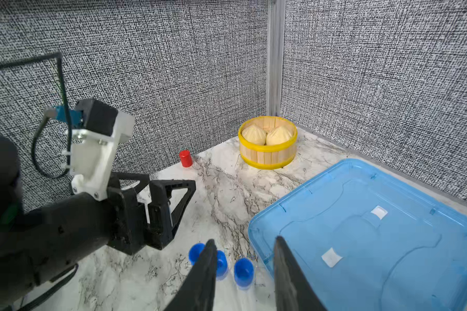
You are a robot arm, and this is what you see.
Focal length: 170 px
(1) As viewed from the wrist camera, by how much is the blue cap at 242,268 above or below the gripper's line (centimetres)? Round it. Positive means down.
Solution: 5
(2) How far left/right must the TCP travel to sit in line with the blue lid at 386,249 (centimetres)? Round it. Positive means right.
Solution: 24
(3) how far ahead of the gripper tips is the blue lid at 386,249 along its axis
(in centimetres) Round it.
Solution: 12
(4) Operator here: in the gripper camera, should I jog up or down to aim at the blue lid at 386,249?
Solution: down
